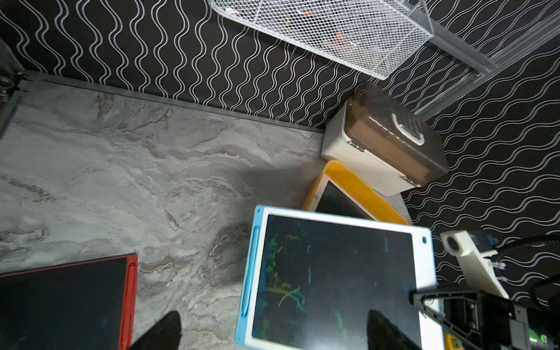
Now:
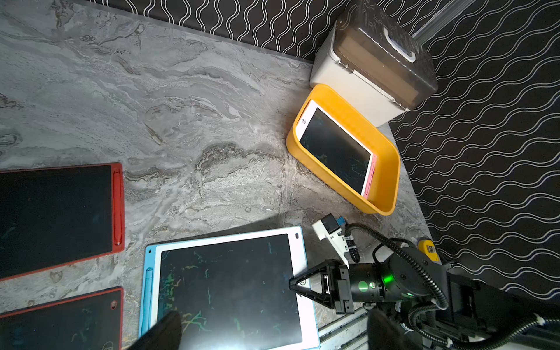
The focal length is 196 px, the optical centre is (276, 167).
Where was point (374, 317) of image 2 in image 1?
on the gripper
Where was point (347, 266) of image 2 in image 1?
moved
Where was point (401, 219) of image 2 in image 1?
hidden
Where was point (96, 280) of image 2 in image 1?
out of view
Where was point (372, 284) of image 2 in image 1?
moved
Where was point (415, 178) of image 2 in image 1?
hidden
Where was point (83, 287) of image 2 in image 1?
out of view
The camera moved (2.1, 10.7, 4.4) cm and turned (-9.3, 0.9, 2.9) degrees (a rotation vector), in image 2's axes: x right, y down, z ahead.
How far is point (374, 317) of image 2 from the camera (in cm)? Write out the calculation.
Match in image 1: it moves with the camera, so can't triangulate
Depth by eye ≈ 8.5 cm
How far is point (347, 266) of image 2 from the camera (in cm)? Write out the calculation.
Match in image 1: it moved, so can't triangulate
Depth by eye ≈ 32.8 cm
